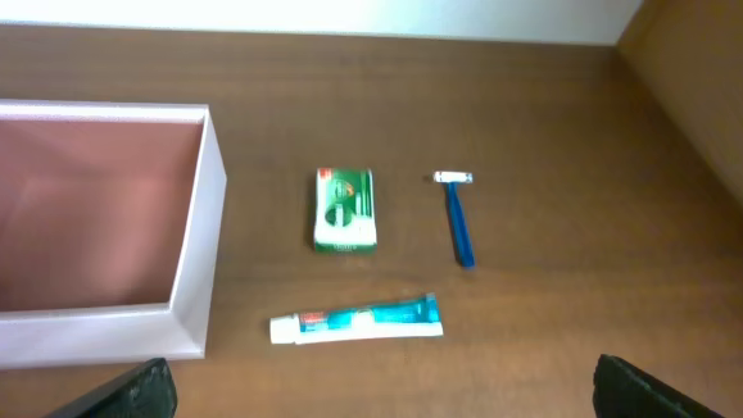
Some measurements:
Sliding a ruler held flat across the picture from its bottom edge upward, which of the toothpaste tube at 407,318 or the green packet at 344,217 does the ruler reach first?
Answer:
the toothpaste tube
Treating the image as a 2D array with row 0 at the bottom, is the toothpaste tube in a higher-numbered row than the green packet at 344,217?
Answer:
no
